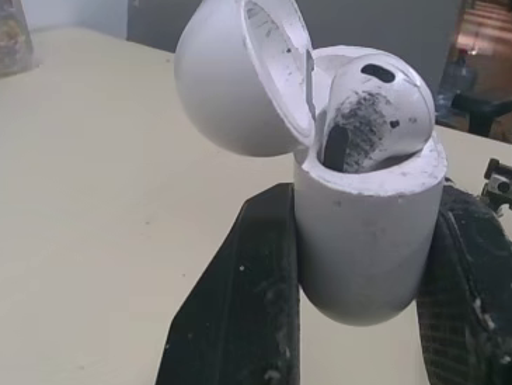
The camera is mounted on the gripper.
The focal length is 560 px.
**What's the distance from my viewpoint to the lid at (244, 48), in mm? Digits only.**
63

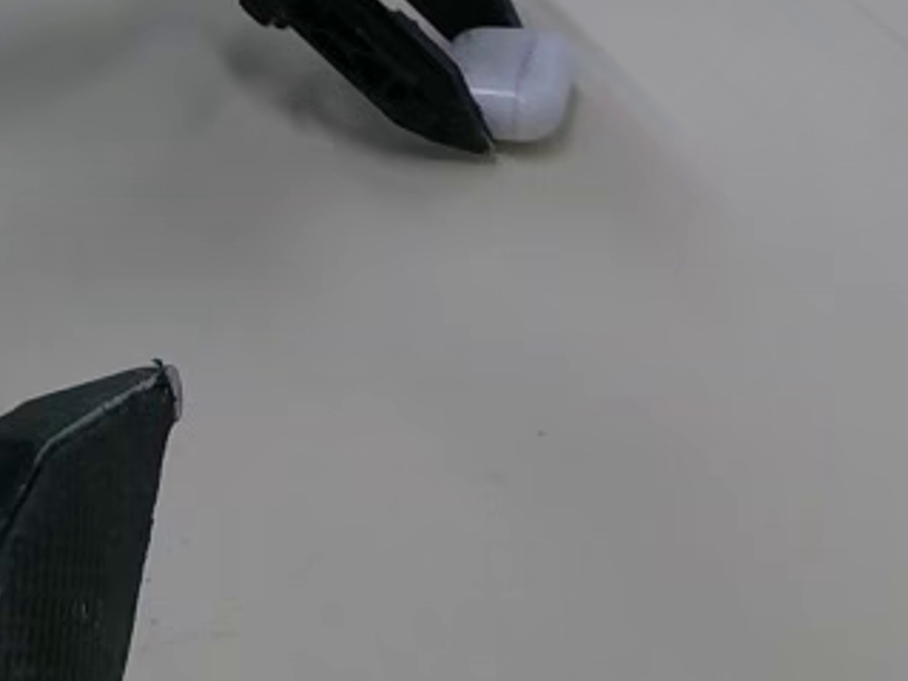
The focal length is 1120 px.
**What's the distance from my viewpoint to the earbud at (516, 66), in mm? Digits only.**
353

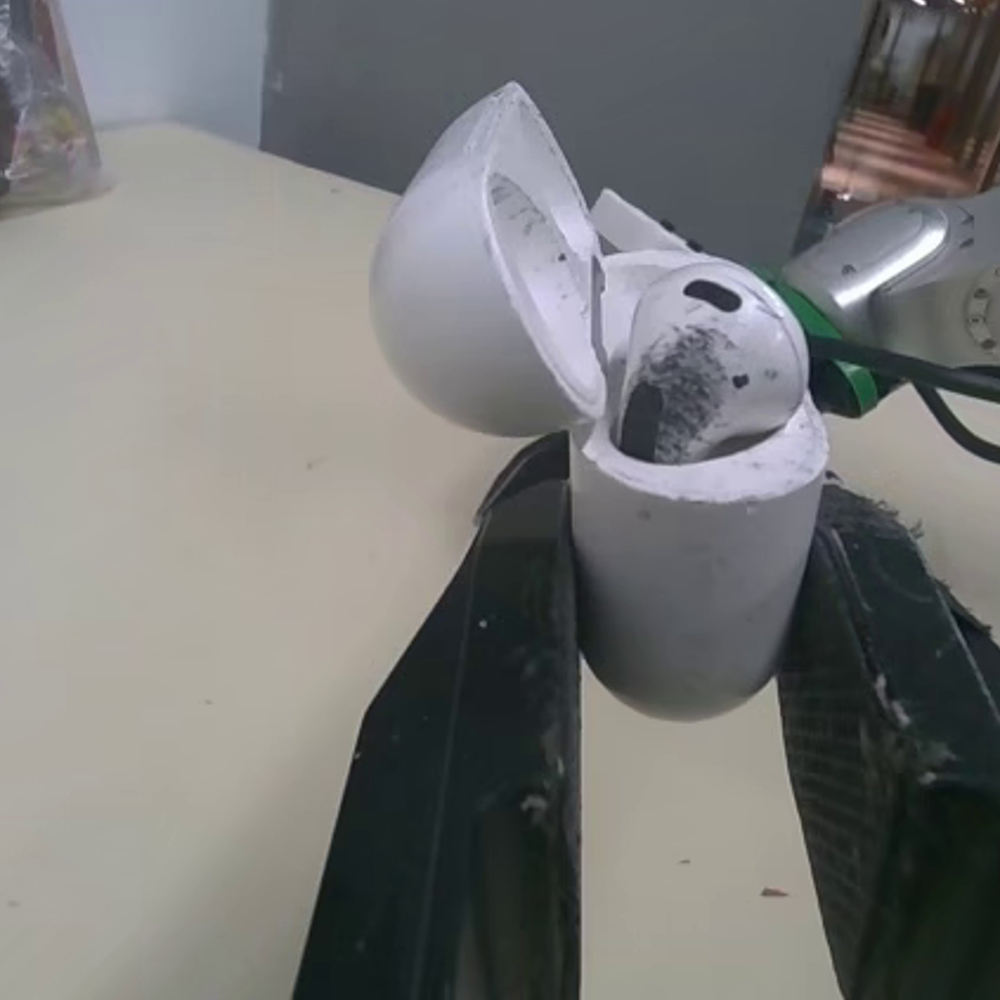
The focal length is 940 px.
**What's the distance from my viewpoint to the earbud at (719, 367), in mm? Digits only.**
69

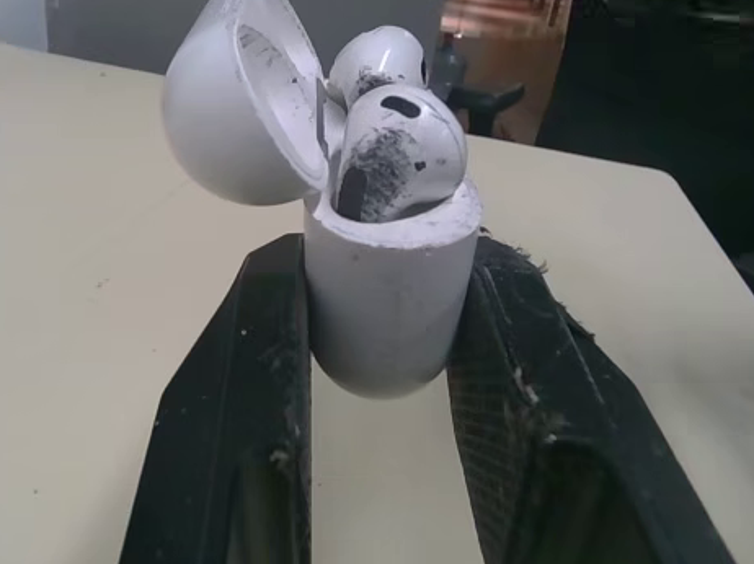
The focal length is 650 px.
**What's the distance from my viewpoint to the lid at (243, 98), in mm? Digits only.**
63

